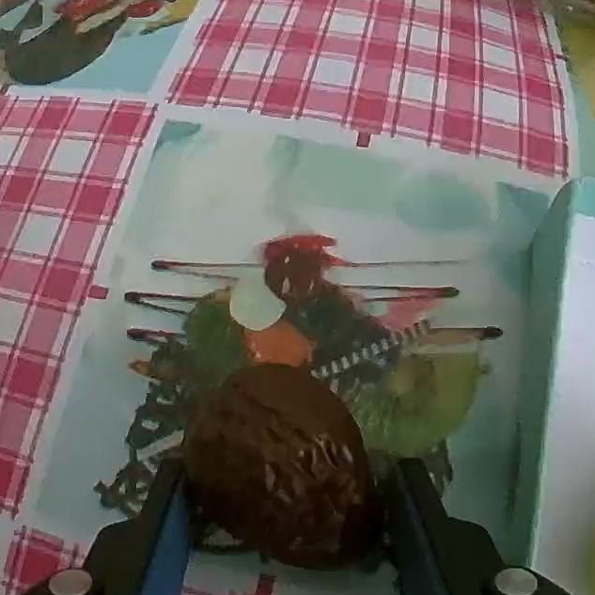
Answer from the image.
Operator: Ignore everything else; how wide is the wrinkled dark fruit seen at (274, 452)? Use inches. Tell me briefly.
Robot: Maybe 1.4 inches.
Operator: what depth is the wrinkled dark fruit seen at (274, 452) at
Use inches. Tell me briefly.
Robot: It's about 4.0 inches away.
